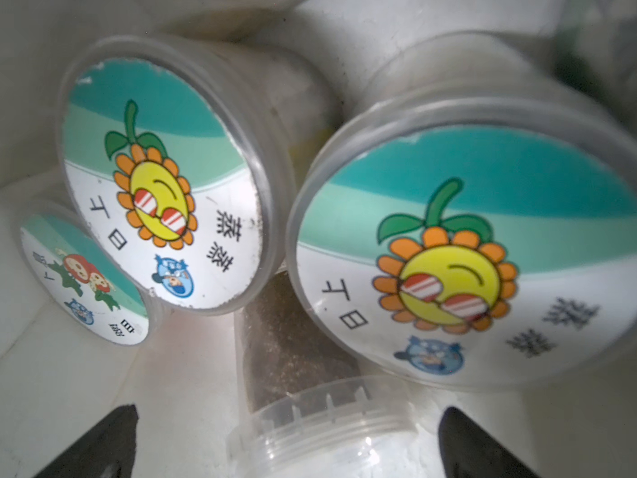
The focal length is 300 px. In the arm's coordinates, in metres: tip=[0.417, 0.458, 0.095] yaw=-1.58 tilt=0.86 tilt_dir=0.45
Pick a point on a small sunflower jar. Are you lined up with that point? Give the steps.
Small sunflower jar: at (489, 238)
Going straight down, the gripper lands at: (293, 425)
Gap right in the picture ~ 0.057 m
Gap up in the picture ~ 0.044 m
Picture right, in the arm's axes = (cos(yaw), sin(yaw)) = (cos(-1.58), sin(-1.58)) = (-0.009, -1.000)
Picture up, in the arm's axes = (-sin(yaw), cos(yaw)) = (1.000, -0.009)
Move = gap right * picture right + gap up * picture up = 0.057 * (-0.009, -1.000) + 0.044 * (1.000, -0.009) = (0.043, -0.057) m
Goal = tip + move = (0.417, 0.458) + (0.043, -0.057) = (0.460, 0.401) m
Distance to move = sqrt(0.043**2 + (-0.057)**2) = 0.071 m
Lined up (within 0.02 m)? 0.071 >= 0.02, so no
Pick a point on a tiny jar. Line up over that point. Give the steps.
Tiny jar: at (90, 289)
Going straight down, the gripper lands at: (293, 425)
Gap right in the picture ~ -0.103 m
Gap up in the picture ~ 0.047 m
Picture right, in the arm's axes = (cos(yaw), sin(yaw)) = (cos(-1.58), sin(-1.58)) = (-0.009, -1.000)
Picture up, in the arm's axes = (-sin(yaw), cos(yaw)) = (1.000, -0.009)
Move = gap right * picture right + gap up * picture up = -0.103 * (-0.009, -1.000) + 0.047 * (1.000, -0.009) = (0.048, 0.103) m
Goal = tip + move = (0.417, 0.458) + (0.048, 0.103) = (0.465, 0.561) m
Distance to move = sqrt(0.048**2 + 0.103**2) = 0.114 m
Already lined up (within 0.02 m)? 0.114 >= 0.02, so no
